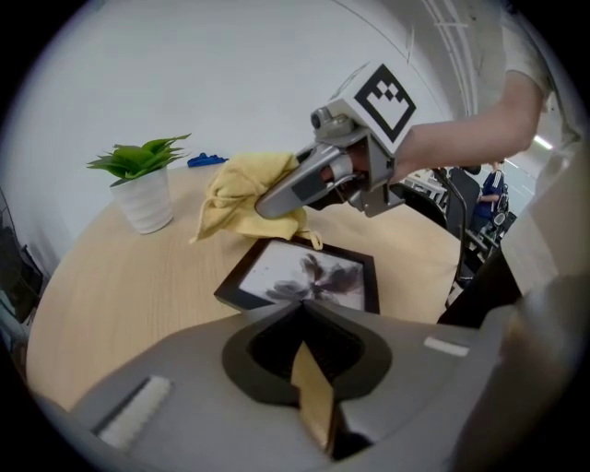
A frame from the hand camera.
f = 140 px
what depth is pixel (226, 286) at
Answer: 13 centimeters.
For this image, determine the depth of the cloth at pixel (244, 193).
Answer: 12 centimeters.
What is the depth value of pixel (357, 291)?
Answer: 14 centimeters.
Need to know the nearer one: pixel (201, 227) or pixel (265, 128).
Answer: Pixel (201, 227).
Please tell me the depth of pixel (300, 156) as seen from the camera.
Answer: 16 centimeters.
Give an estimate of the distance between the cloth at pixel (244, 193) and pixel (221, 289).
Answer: 10 centimeters.
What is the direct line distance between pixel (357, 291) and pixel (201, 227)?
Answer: 17 centimeters.
